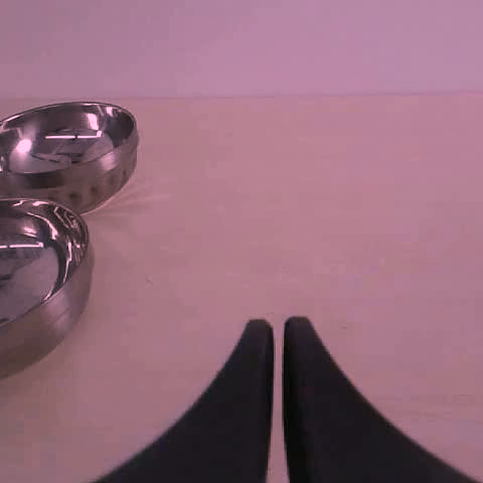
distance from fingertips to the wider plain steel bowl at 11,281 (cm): 28.9
